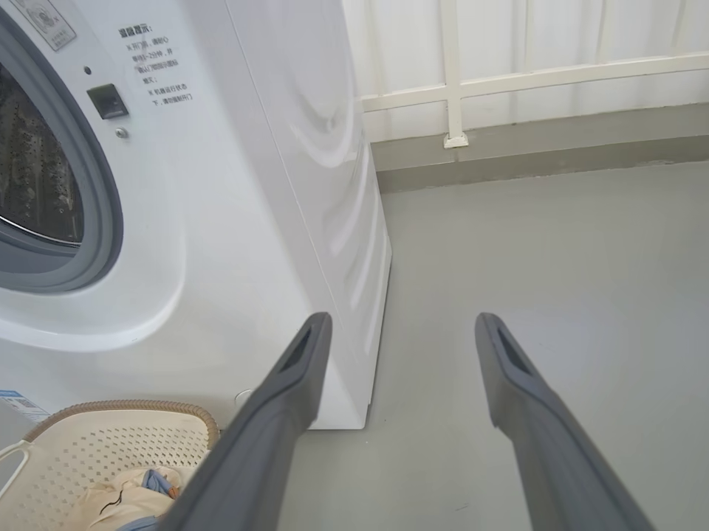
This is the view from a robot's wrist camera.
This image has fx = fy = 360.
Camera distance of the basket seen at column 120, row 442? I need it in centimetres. About 54 cm.
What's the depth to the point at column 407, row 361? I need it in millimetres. About 587 mm.
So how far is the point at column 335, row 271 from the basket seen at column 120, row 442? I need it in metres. About 0.41 m.
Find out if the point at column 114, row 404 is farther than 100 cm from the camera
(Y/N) N.
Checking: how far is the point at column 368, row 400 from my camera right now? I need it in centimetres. About 52 cm.
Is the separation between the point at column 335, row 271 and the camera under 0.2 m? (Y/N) N.
